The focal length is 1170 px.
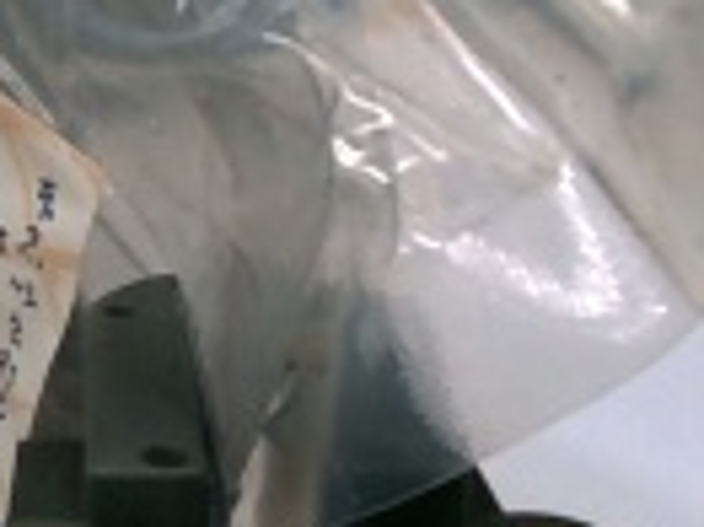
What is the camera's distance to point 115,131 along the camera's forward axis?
96 millimetres

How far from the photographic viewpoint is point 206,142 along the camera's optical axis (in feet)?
0.293

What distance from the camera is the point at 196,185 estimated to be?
9.1 centimetres

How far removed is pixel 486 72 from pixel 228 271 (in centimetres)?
2.4

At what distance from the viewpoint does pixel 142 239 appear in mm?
95

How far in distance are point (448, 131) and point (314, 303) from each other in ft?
0.047

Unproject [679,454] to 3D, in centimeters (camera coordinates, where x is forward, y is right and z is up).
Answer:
(35.7, 9.1, -5.5)

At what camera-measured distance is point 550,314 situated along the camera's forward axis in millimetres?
77

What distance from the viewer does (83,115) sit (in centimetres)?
9.8

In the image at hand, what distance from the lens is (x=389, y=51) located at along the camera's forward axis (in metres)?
0.082

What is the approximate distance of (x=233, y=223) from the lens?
8.7 cm

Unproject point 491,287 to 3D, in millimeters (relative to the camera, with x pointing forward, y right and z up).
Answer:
(77, 8, -2)

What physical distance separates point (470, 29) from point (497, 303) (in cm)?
1.9

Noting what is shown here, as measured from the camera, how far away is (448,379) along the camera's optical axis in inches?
3.07

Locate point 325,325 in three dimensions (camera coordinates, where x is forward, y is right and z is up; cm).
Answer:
(8.0, -0.2, -0.4)
